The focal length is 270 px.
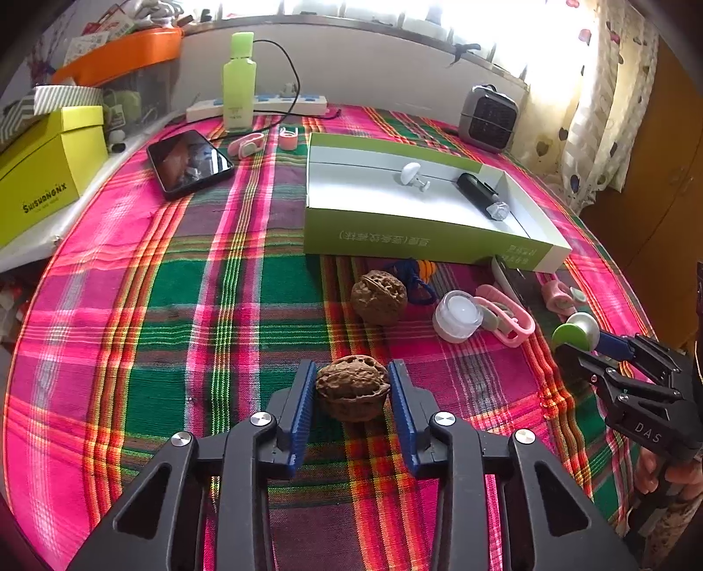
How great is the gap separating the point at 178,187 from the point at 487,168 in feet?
1.12

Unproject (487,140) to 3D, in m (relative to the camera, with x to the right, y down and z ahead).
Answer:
(0.275, -0.319, 0.428)

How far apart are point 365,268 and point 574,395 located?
0.597 ft

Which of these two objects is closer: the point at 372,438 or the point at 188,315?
the point at 372,438

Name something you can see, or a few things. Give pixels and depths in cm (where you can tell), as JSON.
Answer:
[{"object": "yellow box", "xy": [40, 176]}, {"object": "white jar", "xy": [457, 316], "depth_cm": 14.2}, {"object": "green bottle", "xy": [238, 84], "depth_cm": 25.3}, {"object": "pink clip", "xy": [505, 319], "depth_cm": 14.8}, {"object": "white knob", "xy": [413, 174], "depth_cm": 24.0}, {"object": "phone", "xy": [189, 163], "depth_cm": 21.9}]

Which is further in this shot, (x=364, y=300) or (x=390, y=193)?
(x=390, y=193)

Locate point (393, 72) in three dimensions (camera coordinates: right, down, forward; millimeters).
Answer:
(103, -550, 483)

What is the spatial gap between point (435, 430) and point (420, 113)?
2.456 ft

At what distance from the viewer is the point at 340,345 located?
141mm

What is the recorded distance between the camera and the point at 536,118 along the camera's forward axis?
52.8 cm

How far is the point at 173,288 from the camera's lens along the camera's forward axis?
143 millimetres

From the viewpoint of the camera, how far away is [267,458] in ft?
0.22

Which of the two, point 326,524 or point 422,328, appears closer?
point 326,524

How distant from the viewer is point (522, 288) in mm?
195

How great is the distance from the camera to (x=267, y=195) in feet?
0.69

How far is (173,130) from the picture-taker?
31.6cm

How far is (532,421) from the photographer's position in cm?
12.5
